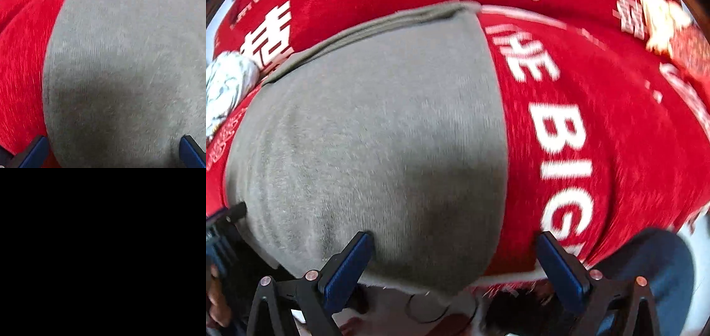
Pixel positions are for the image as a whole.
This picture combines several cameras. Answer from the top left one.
| point <87, 164> distance from viewpoint | 11 centimetres. |
| the grey fleece garment at <161, 70> z-depth | 11 centimetres. |
| d(the grey fleece garment at <161, 70>, point <127, 99>) | 3 centimetres. |
| point <127, 99> observed depth | 11 centimetres. |
| farther of point <193, 161> and point <128, 56> | Point <128, 56>. |
